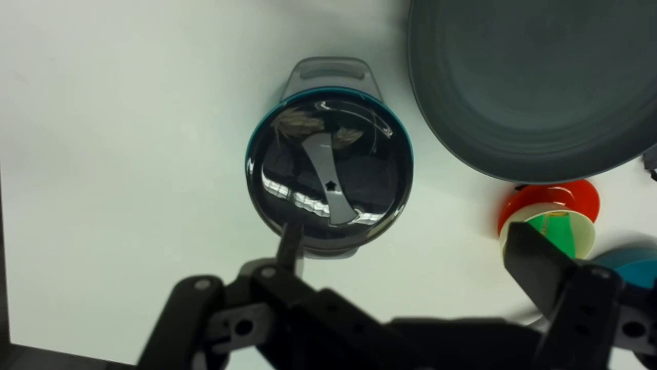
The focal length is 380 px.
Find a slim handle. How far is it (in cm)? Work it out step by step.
Position in the image: (325, 167)
Endpoints: (314, 134), (346, 223)
Size in pixels = sqrt((346 - 314)**2 + (223 - 134)**2) = 95 px
True size ~ 6.6 cm
Distance from the camera = focal length * true size / size in pixels = 380 * 6.6 / 95 = 26.4 cm
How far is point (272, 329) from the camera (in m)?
0.117
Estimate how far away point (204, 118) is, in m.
0.318
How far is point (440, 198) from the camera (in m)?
0.367
